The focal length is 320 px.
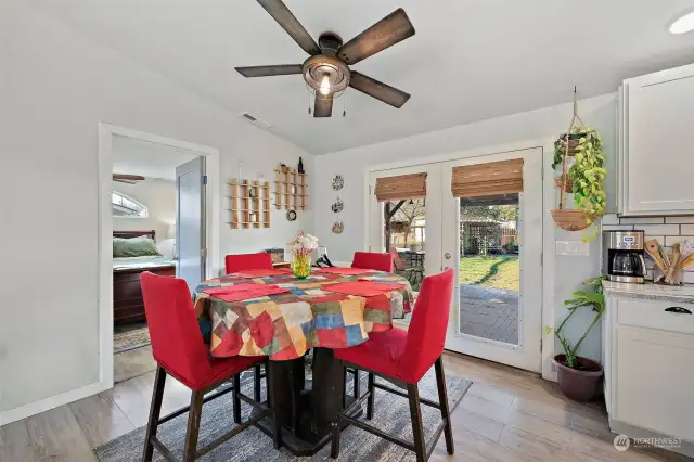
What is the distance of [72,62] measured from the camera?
241 cm

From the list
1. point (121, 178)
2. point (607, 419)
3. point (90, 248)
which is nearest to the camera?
point (607, 419)

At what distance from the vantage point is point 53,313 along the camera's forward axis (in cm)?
233

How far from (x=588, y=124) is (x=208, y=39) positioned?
2996 millimetres

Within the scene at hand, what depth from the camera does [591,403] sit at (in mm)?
2266

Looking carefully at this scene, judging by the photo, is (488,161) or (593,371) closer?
(593,371)

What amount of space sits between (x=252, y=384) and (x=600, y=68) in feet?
11.5

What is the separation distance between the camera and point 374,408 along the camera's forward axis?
2.23m

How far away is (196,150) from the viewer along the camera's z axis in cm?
315

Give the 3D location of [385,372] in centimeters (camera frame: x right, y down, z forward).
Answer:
(19, 71, 157)

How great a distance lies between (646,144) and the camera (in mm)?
2033

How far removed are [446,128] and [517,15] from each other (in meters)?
1.35

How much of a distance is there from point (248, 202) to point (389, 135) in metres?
1.75

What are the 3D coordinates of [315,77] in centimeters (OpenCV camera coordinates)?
(-18, -88, 181)

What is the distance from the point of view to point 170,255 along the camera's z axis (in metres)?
6.14

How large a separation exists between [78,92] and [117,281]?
242 cm

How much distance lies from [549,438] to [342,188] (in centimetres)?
311

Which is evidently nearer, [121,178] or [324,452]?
[324,452]

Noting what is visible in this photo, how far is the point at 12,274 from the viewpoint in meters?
2.17

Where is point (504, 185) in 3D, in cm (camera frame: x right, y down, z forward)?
(142, -40, 283)

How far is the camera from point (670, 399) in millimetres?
1743

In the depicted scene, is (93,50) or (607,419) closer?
(607,419)

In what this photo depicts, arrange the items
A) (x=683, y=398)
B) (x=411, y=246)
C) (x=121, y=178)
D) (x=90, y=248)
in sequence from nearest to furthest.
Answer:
(x=683, y=398), (x=90, y=248), (x=411, y=246), (x=121, y=178)
